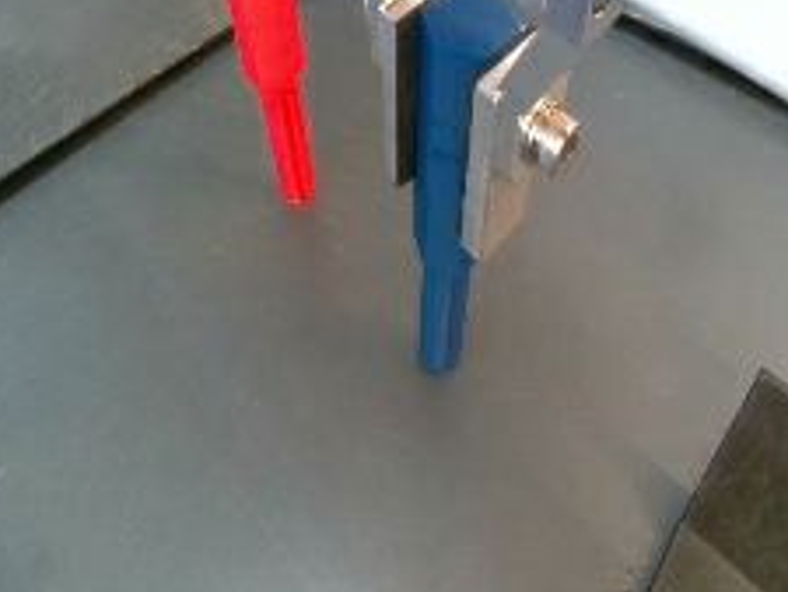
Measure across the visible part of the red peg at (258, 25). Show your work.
Actual span ≈ 2.0 cm
Edge pixels: (236, 31), (294, 18)
Apparent span = √((294 − 236)² + (31 − 18)²) = 59 px
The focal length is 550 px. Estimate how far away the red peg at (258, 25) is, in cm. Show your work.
Distance = focal length × actual span ÷ apparent span = 550 × 2.0 ÷ 59 = 18.6 cm
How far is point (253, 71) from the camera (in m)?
0.20
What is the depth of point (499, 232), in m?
0.15
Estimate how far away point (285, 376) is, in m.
0.20
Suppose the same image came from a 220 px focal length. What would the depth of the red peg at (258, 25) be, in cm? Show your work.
Distance = focal length × actual span ÷ apparent span = 220 × 2.0 ÷ 59 = 7.5 cm
